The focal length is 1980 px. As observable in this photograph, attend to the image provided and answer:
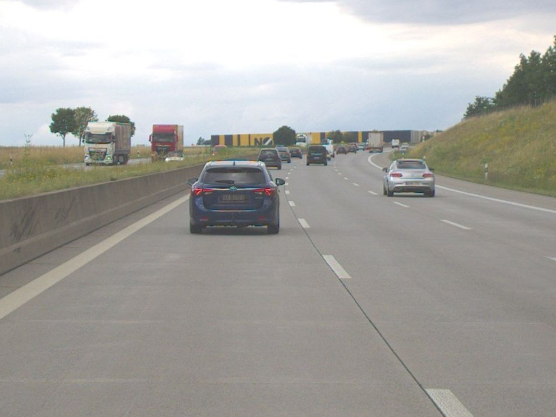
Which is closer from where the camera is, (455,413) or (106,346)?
(455,413)

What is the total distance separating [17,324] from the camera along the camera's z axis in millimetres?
18037

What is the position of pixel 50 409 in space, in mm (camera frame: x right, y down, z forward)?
(-1392, 1220, 12124)

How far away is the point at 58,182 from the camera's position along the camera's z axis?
34.7 metres

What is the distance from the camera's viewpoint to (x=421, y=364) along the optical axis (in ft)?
48.6

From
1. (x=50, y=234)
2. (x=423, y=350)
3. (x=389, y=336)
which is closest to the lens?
(x=423, y=350)

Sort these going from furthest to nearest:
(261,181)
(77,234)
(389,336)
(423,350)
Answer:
(261,181)
(77,234)
(389,336)
(423,350)

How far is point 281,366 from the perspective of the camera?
1457 centimetres

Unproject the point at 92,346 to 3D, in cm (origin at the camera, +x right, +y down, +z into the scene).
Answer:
(-150, 111, 1603)

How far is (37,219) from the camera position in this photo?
28.7m

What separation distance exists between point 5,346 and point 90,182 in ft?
78.4

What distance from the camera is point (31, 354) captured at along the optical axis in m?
15.4

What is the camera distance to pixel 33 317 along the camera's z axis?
61.7 ft

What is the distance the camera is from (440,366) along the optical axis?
14.6 m

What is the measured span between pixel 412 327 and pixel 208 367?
4.07m

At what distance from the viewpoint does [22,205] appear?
27179 mm

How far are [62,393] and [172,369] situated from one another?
168 cm

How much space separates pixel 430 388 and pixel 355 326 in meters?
4.76

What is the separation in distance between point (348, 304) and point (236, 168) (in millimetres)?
16403

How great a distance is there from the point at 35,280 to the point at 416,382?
35.6 feet

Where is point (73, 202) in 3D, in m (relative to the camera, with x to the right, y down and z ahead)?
(-3.50, -0.10, 33.88)

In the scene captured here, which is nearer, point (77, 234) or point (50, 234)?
point (50, 234)

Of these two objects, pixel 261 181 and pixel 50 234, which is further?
pixel 261 181
